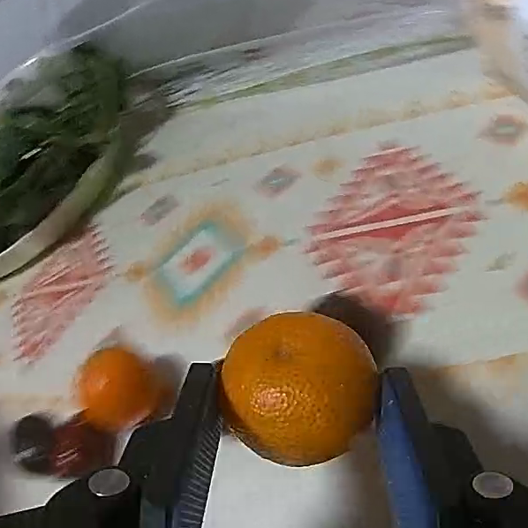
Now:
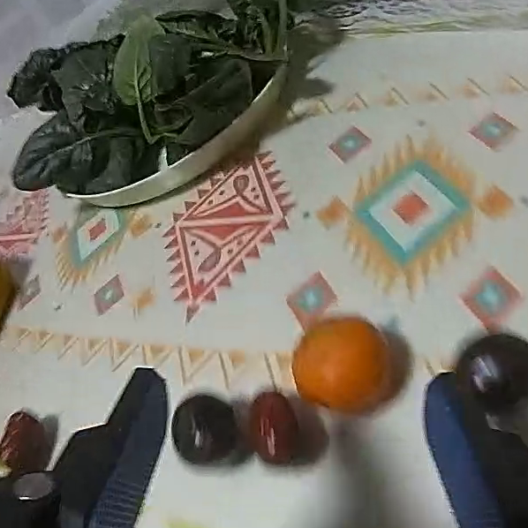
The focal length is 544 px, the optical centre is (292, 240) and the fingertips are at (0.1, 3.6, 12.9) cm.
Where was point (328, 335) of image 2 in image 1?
[91, 374]
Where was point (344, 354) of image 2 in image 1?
[105, 387]
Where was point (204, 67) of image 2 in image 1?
[34, 156]
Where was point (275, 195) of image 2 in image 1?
[97, 262]
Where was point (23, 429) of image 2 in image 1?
out of view
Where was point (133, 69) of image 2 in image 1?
out of view
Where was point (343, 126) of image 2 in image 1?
[157, 194]
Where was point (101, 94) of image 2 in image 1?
out of view
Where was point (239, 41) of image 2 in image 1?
[72, 127]
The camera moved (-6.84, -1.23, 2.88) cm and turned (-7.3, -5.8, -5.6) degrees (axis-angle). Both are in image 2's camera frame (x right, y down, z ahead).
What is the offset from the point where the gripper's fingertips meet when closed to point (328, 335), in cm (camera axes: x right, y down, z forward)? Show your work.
Match in image 1: (91, 374)
Lens distortion: too large to triangulate
Depth by eye ≈ 16.7 cm
Right of the camera = (x − centre x) × depth / focal length = (328 − 292) × 16.7 / 544 = 1.1 cm
Down from the camera = (y − centre y) × depth / focal length = (335 − 240) × 16.7 / 544 = 2.9 cm
Offset = (right, down, depth) − fingertips = (1.1, 2.9, 16.7) − (0.1, 3.6, 12.9) = (1.0, -0.7, 3.8) cm
If I closed now, would that point be between the fingertips? no
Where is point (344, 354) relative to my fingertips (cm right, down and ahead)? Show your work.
Match in image 1: (105, 387)
Lens distortion: too large to triangulate
Depth by eye ≈ 16.0 cm
Right of the camera = (x − centre x) × depth / focal length = (344 − 292) × 16.0 / 544 = 1.5 cm
Down from the camera = (y − centre y) × depth / focal length = (354 − 240) × 16.0 / 544 = 3.4 cm
Offset = (right, down, depth) − fingertips = (1.5, 3.4, 16.0) − (0.1, 3.6, 12.9) = (1.4, -0.2, 3.1) cm
If I closed now, would that point be between the fingertips? no
